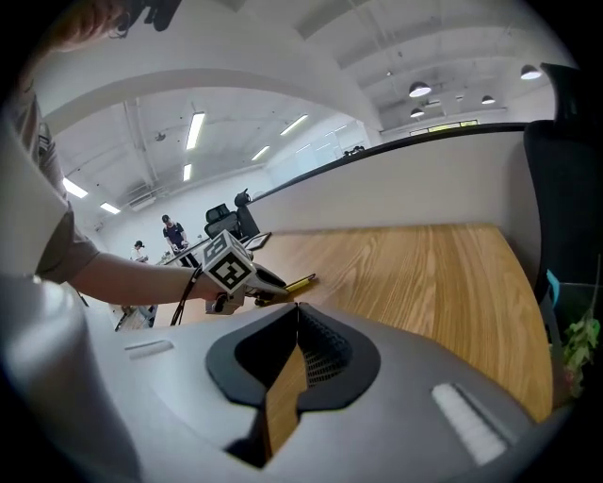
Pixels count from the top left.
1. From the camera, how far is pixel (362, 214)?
approximately 1.7 feet
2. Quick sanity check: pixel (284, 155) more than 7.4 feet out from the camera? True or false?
true
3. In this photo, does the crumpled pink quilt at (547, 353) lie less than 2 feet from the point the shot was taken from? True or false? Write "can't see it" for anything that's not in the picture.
can't see it
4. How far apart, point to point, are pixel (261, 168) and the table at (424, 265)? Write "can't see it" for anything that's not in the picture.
approximately 24.8 feet
